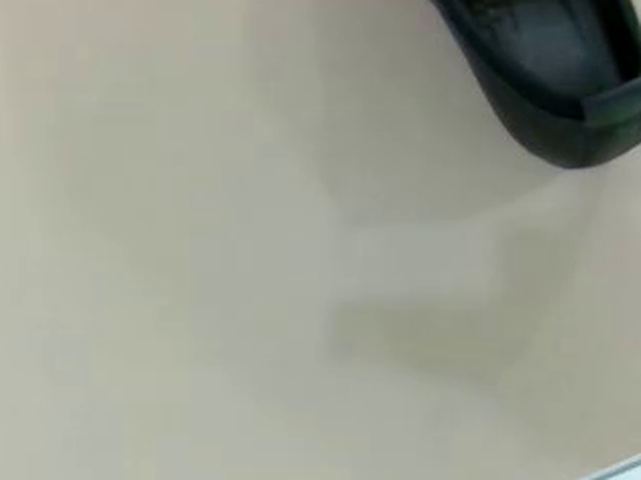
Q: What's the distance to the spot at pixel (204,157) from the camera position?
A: 0.367 m
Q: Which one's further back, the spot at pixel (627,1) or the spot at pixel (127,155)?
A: the spot at pixel (127,155)
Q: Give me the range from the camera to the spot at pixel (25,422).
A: 0.399 m
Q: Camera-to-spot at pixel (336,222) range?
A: 0.358 m
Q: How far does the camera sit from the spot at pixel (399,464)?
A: 0.361 m
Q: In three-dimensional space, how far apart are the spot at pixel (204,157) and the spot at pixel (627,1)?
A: 0.213 m
